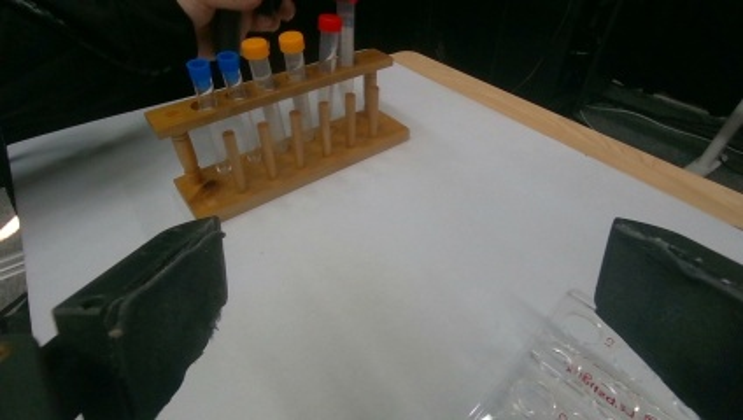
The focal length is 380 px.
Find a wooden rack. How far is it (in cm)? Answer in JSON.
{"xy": [360, 135], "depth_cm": 41.3}
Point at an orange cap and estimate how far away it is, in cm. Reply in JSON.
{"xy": [254, 48], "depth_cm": 31.2}
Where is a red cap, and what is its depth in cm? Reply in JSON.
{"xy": [328, 21], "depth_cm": 33.8}
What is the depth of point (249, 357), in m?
0.243
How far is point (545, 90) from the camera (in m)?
1.474
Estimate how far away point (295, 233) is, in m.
0.325
